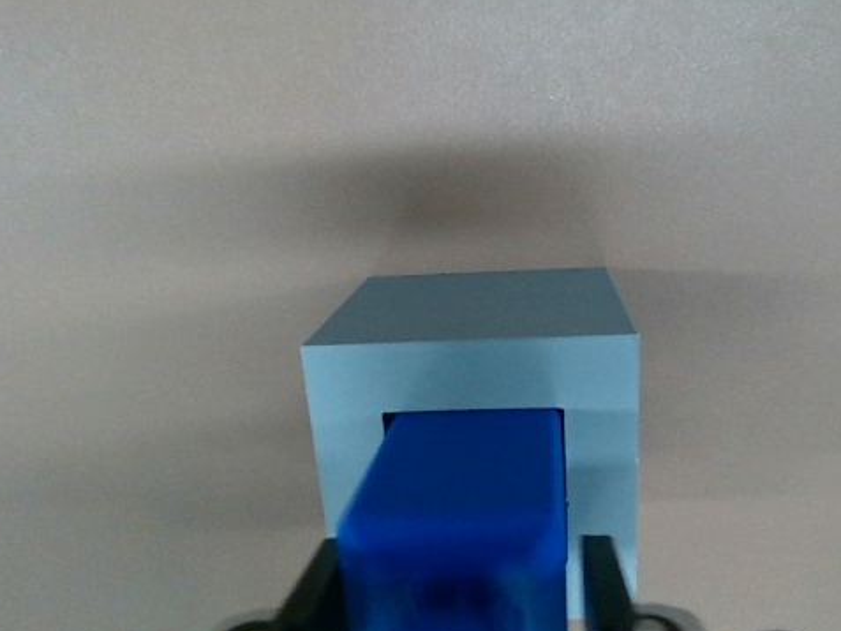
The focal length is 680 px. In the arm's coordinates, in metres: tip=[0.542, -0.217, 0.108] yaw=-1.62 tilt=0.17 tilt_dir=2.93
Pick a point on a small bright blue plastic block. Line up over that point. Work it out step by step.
Small bright blue plastic block: at (455, 520)
Spot straight below the gripper: (473, 551)
Offset right in the picture ≈ -0.001 m
Offset up in the picture ≈ 0.021 m
Picture right, in the arm's axes = (cos(yaw), sin(yaw)) = (cos(-1.62), sin(-1.62)) = (-0.049, -0.999)
Picture up, in the arm's axes = (-sin(yaw), cos(yaw)) = (0.999, -0.049)
Move = offset right × picture right + offset up × picture up = -0.001 × (-0.049, -0.999) + 0.021 × (0.999, -0.049) = (0.021, 0.000) m
New position = tip + move = (0.542, -0.217) + (0.021, 0.000) = (0.563, -0.217) m
Length of the move = √(0.021² + 0.000²) = 0.021 m
Lined up before the move (within 0.02 m)? 0.021 ≥ 0.02, so no
